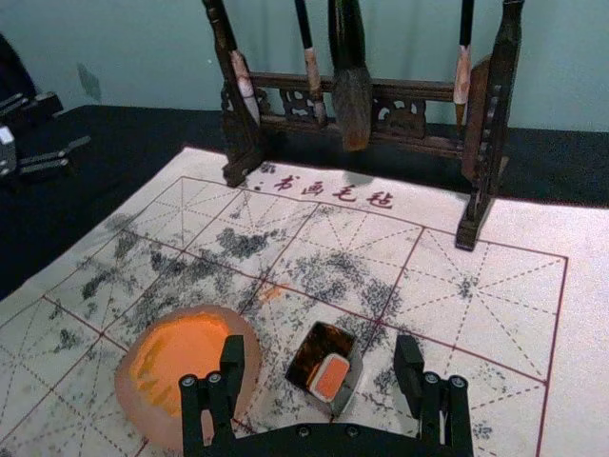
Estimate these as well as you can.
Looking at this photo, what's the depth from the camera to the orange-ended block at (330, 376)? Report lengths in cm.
16.6
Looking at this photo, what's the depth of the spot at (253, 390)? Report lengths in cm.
24.1
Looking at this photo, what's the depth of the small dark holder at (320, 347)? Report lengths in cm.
20.4
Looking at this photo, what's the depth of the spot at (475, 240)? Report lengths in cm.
27.7
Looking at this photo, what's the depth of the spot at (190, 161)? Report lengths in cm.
48.2
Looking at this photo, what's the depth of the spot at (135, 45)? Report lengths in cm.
57.7
